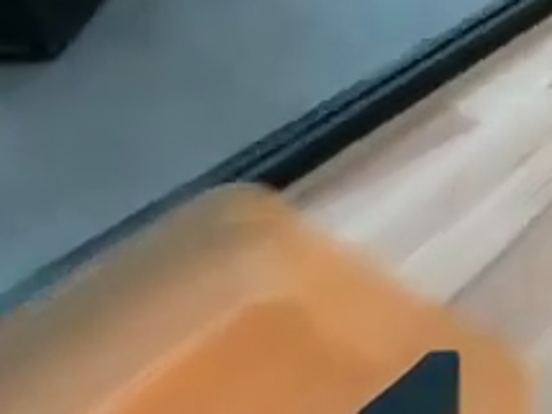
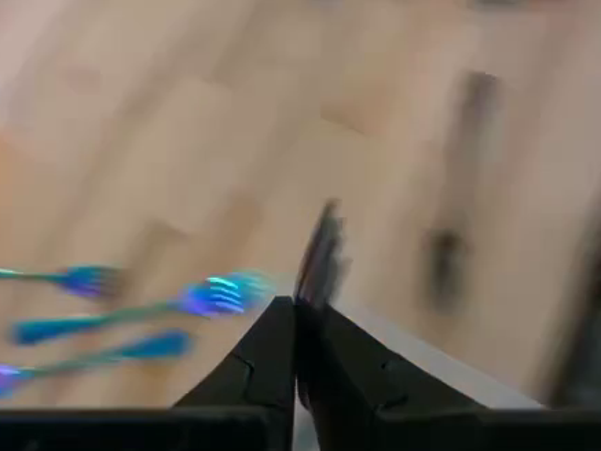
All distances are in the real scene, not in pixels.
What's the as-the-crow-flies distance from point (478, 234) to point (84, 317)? It's about 31.4 centimetres.
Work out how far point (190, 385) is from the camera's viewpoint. Estimated at 32.1 centimetres.
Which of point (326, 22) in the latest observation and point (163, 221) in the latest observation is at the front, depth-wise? Point (163, 221) in the latest observation is the nearer one.
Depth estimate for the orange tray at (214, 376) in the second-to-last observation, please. Depth: 40.7 centimetres.
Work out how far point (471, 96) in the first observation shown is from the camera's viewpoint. Roughly 52.9 centimetres from the viewpoint.
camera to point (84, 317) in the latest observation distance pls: 33.3 centimetres, roughly.
